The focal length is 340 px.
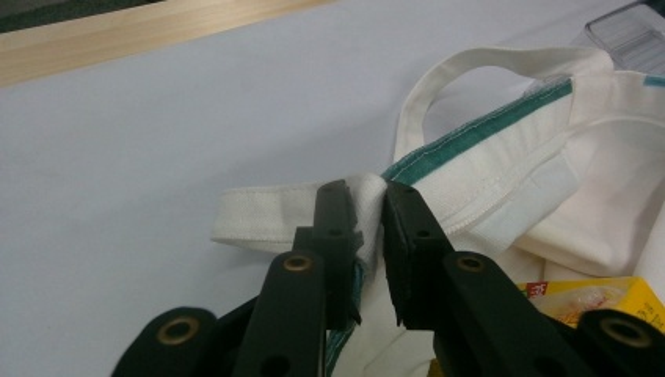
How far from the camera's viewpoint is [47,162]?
0.706 feet

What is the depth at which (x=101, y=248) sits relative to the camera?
19.9 centimetres

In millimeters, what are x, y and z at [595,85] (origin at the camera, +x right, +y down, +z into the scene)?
(145, -57, 186)

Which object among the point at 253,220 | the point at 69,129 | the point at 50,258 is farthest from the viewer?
the point at 69,129

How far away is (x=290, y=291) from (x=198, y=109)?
22.2cm

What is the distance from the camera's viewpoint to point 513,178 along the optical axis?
0.165 meters

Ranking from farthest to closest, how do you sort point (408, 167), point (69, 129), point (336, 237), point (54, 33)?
point (54, 33), point (69, 129), point (408, 167), point (336, 237)

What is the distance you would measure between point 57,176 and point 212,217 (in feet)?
0.328

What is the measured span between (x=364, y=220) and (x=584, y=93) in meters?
0.166

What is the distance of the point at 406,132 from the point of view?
10.38 inches

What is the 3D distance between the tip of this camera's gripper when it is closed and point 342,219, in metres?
0.027

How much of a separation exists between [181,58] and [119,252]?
15.6cm

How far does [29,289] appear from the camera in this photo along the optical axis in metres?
0.184

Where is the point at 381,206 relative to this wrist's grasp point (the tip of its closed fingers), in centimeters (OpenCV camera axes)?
(0.5, -0.2, -1.0)

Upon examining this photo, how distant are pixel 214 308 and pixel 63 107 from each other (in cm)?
17.6

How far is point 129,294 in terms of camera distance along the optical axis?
19.2 centimetres

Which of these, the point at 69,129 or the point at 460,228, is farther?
the point at 69,129

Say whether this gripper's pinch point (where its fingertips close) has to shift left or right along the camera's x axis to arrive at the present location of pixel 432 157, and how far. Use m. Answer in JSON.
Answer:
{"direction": "right", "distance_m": 0.027}

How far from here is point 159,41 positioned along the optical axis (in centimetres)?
27.8

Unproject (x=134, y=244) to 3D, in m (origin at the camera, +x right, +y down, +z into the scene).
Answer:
(-0.119, 0.033, 0.203)

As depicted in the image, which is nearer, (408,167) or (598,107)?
(408,167)

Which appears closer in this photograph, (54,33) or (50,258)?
(50,258)

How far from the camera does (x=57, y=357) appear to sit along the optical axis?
0.571 ft

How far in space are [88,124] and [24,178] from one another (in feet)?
0.162

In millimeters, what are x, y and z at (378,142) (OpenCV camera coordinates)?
(36, -36, 266)

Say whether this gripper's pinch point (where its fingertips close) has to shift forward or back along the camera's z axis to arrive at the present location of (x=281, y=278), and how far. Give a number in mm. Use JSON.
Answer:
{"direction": "back", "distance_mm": 46}

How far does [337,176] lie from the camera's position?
0.247 m
